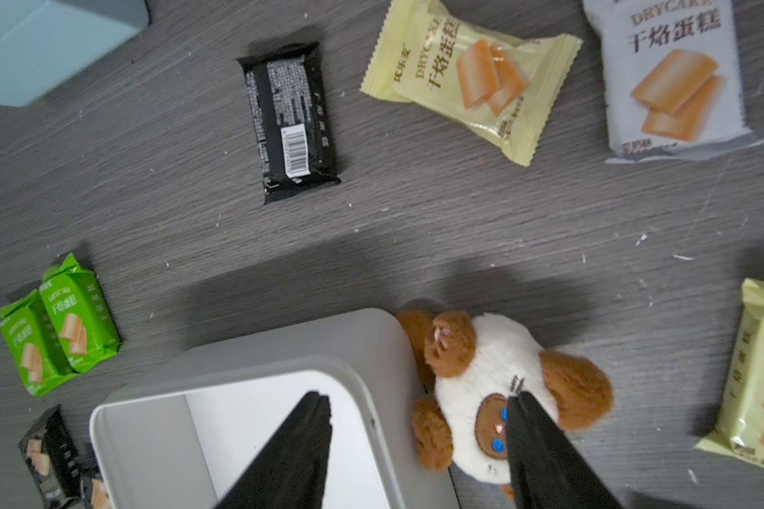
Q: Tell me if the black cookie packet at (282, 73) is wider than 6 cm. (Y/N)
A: N
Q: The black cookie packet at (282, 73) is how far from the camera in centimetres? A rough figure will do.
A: roughly 19 cm
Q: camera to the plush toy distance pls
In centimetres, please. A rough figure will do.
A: roughly 16 cm
